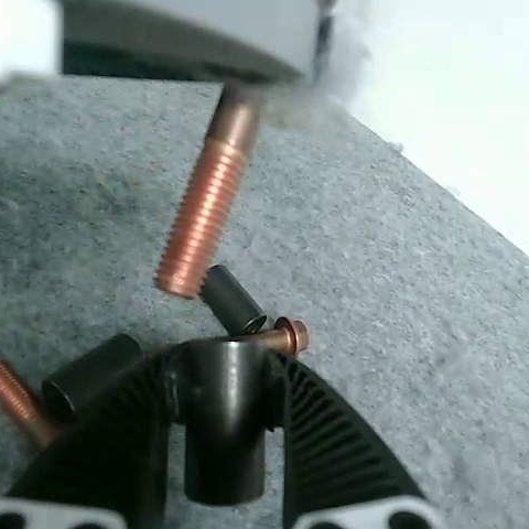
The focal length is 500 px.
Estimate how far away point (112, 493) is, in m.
0.079
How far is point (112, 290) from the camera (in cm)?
22.0
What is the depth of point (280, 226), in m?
0.303
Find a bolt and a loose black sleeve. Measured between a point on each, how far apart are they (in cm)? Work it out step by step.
Bolt: at (287, 334), depth ≈ 22.5 cm
Loose black sleeve: at (231, 301), depth ≈ 22.5 cm
Gap in the image plane ≈ 2.9 cm
Depth gap = 22.5 − 22.5 = 0.0 cm
Distance = √(gap in the image plane² + depth gap²) = √(2.9² + 0.0²) = 2.9 cm
